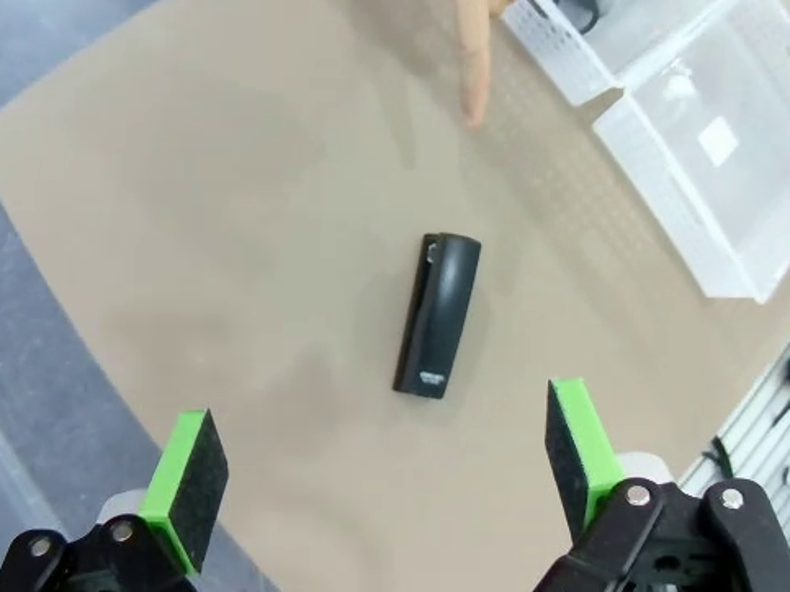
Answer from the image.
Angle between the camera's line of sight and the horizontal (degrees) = 76
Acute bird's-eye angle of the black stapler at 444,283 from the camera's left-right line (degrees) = 76
